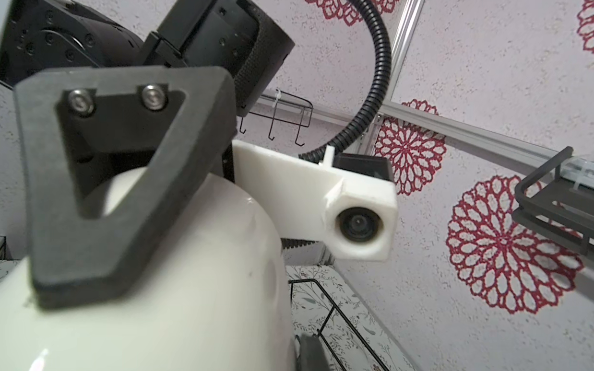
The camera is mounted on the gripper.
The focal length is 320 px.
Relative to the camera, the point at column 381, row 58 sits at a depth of 18 cm.
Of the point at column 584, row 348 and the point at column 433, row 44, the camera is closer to the point at column 584, row 348.
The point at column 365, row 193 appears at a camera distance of 15 cm.
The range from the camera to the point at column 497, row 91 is 59 cm.
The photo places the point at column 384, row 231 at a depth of 15 cm.
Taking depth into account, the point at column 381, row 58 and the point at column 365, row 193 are 8 cm apart.
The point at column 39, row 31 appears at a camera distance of 18 cm.
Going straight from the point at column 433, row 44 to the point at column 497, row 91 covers 20 cm.
